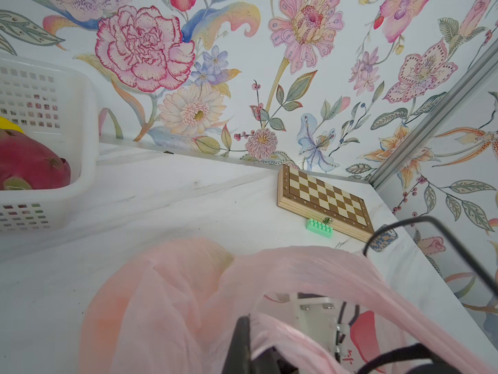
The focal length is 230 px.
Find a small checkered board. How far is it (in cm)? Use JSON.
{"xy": [318, 201], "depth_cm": 53.0}
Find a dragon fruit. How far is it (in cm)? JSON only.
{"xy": [11, 162], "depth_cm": 24.2}
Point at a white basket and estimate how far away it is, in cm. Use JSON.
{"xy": [41, 95], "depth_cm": 36.2}
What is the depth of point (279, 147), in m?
0.63
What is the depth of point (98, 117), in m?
0.45
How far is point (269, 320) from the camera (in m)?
0.10
